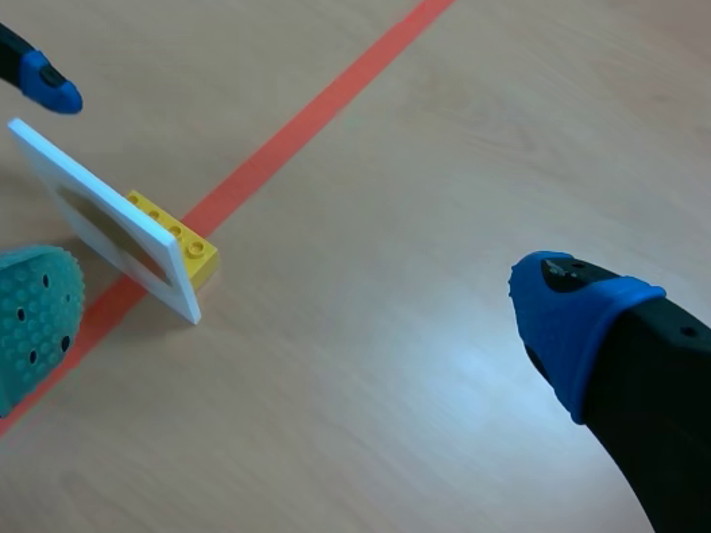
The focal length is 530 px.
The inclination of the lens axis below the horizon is 67°.
